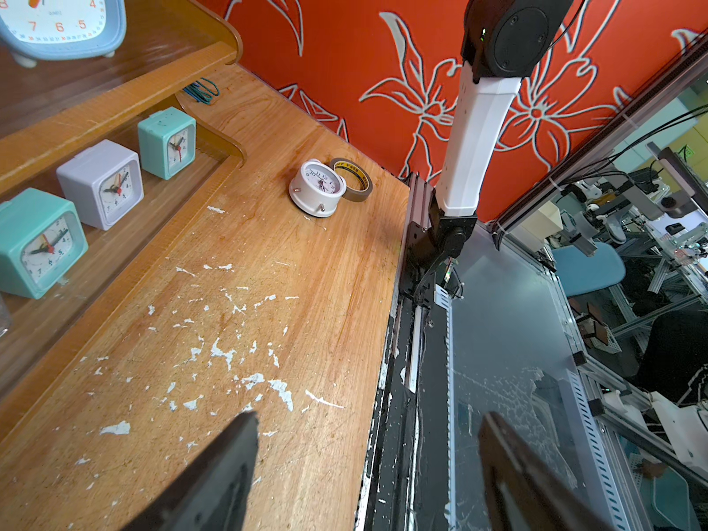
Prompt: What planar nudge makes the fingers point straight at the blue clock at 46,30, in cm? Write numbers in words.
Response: Left: twenty-two centimetres / up: thirteen centimetres

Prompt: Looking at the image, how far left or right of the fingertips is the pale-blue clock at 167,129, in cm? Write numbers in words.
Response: Left: twenty-two centimetres

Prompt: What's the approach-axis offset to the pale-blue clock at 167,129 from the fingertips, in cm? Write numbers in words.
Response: Thirty centimetres

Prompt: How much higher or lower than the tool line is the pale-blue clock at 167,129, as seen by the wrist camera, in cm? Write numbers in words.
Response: Up: six centimetres

